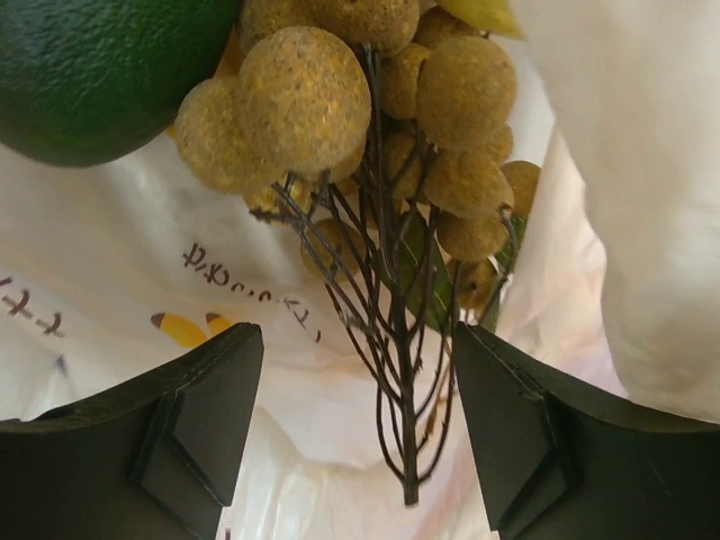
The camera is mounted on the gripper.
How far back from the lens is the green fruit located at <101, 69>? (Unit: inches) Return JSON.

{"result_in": 3.5}

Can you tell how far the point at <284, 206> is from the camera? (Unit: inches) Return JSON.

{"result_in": 4.8}

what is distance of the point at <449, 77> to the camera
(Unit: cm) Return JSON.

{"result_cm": 9.3}

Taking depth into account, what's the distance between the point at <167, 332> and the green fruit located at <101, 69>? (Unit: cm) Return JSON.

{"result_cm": 12.7}

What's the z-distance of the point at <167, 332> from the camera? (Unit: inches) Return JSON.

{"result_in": 7.6}

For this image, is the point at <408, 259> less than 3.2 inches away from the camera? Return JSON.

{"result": false}

